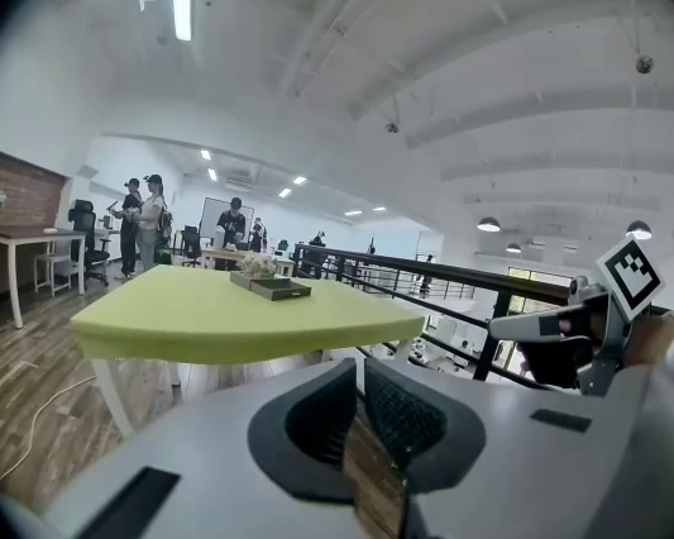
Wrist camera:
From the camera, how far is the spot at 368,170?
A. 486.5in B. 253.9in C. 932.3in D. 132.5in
D.
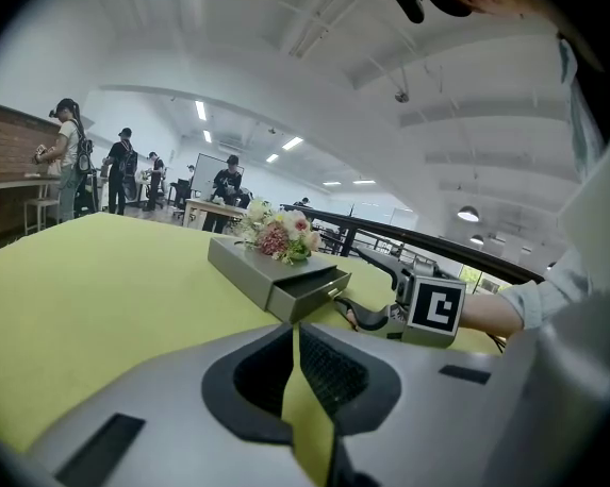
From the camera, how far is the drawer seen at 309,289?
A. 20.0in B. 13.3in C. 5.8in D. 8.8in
D.
